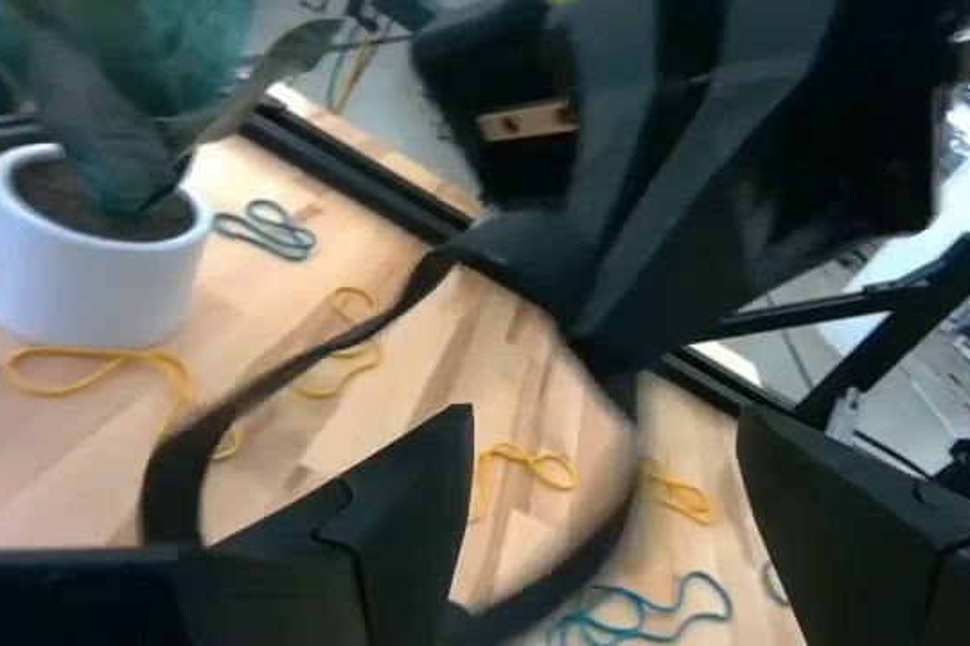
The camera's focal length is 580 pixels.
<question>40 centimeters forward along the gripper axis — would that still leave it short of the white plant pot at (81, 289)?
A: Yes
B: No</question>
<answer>B: No</answer>
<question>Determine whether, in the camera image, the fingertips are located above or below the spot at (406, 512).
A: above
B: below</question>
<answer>A: above</answer>
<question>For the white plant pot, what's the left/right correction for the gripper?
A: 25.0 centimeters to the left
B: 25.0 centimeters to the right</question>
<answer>A: 25.0 centimeters to the left</answer>
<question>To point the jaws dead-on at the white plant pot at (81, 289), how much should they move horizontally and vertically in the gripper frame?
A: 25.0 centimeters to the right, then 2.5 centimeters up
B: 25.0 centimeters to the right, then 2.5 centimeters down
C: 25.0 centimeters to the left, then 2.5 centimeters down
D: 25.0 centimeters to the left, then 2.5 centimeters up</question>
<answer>C: 25.0 centimeters to the left, then 2.5 centimeters down</answer>
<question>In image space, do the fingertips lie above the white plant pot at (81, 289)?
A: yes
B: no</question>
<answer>B: no</answer>
